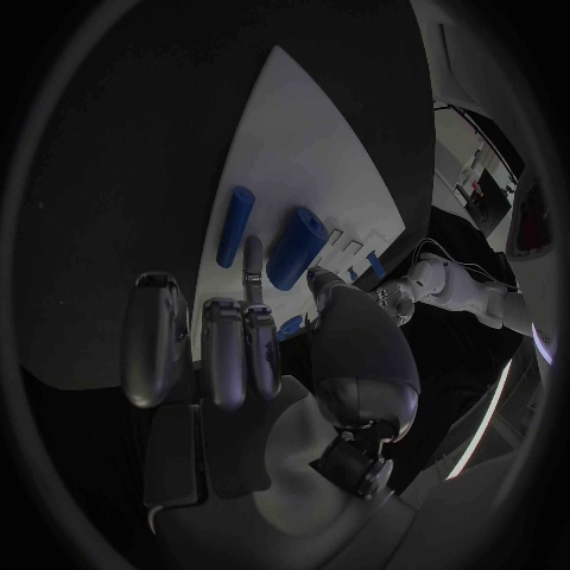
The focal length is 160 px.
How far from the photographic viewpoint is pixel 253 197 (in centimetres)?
8.3

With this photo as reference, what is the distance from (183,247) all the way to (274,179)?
0.07 meters

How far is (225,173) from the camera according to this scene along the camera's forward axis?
70 millimetres

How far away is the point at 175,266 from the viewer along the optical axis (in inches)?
3.97

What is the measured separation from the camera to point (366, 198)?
13.1cm

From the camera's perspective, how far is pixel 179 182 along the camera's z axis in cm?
6.5

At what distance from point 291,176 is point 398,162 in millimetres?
119

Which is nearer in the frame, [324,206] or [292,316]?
[324,206]

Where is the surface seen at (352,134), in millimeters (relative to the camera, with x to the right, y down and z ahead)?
(46, -77, 79)

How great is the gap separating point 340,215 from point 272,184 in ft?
0.25

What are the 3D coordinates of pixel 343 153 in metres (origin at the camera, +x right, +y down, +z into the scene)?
(0.041, -0.069, 0.087)

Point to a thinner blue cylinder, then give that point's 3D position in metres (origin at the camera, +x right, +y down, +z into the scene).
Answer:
(236,227), at (-0.026, -0.027, 0.089)

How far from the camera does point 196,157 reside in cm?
6.1

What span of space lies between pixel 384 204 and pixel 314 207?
107 millimetres

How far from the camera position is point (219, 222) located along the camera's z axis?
9.0 cm

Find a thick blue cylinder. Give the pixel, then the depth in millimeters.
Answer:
[295,246], 107 millimeters

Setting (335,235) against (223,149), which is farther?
(335,235)

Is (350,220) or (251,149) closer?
(251,149)

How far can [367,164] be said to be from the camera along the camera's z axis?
0.334ft
